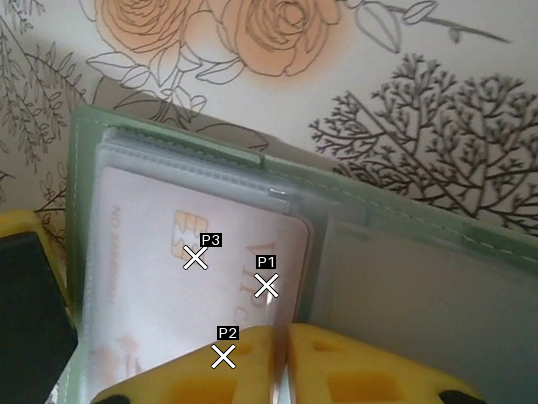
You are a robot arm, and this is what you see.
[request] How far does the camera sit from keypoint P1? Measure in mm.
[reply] 99
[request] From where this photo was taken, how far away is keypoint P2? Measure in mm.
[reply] 77
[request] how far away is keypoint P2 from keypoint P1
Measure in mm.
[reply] 25
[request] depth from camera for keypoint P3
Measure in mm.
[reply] 108
